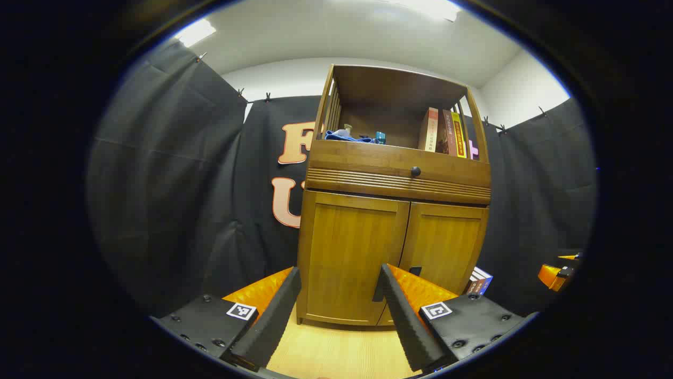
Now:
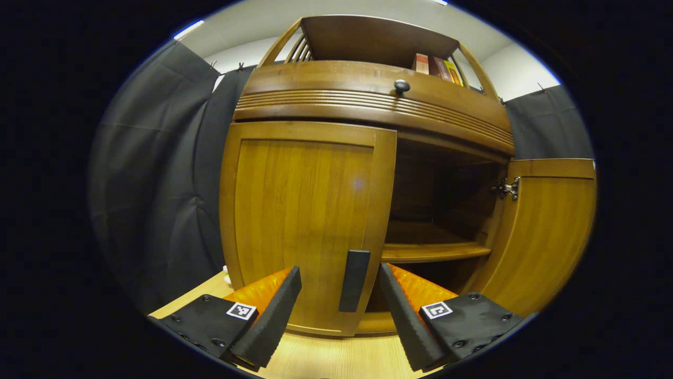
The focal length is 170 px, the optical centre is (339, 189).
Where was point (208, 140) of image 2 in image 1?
[245, 171]
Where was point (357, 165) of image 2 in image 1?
[386, 223]
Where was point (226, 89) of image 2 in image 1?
[257, 119]
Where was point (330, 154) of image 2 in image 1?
[372, 216]
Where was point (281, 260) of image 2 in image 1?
[339, 273]
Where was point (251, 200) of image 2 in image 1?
[323, 240]
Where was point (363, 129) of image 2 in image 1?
[390, 202]
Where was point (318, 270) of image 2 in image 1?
[361, 278]
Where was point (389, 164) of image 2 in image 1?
[403, 222]
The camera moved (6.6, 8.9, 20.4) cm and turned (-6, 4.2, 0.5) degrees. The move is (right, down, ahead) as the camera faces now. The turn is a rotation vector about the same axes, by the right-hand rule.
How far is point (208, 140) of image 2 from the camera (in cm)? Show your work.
In image 1: (245, 171)
Lens distortion: too large to triangulate
Depth ≈ 76.6 cm
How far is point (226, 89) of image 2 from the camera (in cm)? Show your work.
In image 1: (257, 119)
Lens distortion: too large to triangulate
Depth ≈ 78.6 cm
